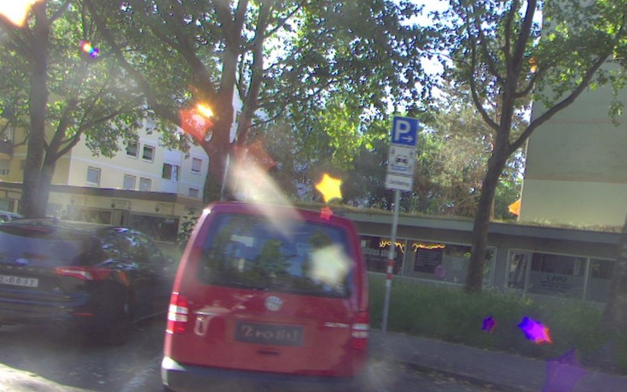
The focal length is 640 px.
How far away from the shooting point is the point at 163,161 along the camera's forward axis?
6039cm

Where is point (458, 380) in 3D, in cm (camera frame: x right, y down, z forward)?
(187, 229, 788)

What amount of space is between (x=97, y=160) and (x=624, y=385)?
52063mm

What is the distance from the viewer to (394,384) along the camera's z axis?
7.57 m

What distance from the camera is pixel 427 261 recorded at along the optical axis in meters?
31.2

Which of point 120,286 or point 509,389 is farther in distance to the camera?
point 120,286

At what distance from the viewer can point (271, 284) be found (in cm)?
710

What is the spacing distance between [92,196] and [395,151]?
38335mm

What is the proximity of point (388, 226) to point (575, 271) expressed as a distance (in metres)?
9.45

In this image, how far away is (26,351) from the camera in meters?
7.71

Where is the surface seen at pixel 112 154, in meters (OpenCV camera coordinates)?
(-16.31, -3.13, 56.32)

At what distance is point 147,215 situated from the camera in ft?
145

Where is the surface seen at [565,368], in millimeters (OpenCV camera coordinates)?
(3883, 2544, 9193)

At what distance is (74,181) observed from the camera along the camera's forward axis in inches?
2115

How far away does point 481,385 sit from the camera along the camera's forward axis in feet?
25.1

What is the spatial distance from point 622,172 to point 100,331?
26.3 m

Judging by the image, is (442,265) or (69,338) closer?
(69,338)

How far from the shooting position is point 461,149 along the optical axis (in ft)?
150

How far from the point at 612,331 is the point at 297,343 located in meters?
8.84

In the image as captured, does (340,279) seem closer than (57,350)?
Yes

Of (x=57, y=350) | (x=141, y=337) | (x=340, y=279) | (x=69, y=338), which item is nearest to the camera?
(x=340, y=279)

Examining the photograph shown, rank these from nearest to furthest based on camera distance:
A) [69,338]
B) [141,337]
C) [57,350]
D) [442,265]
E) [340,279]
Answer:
[340,279] < [57,350] < [69,338] < [141,337] < [442,265]

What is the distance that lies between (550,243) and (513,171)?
66.3 ft
